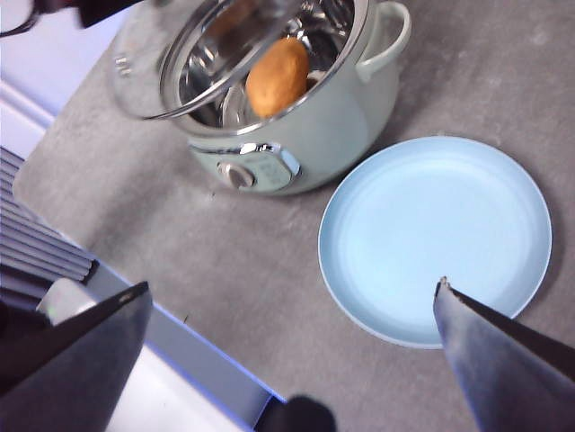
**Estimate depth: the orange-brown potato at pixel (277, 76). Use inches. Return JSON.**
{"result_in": 16.8}

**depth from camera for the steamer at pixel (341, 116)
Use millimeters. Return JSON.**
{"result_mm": 374}

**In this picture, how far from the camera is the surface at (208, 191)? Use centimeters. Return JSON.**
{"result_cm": 53.4}

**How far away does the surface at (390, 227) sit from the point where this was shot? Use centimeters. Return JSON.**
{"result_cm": 40.1}

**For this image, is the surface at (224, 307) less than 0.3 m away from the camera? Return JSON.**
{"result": false}

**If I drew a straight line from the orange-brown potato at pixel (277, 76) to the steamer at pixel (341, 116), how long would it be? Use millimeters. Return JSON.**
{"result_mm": 99}

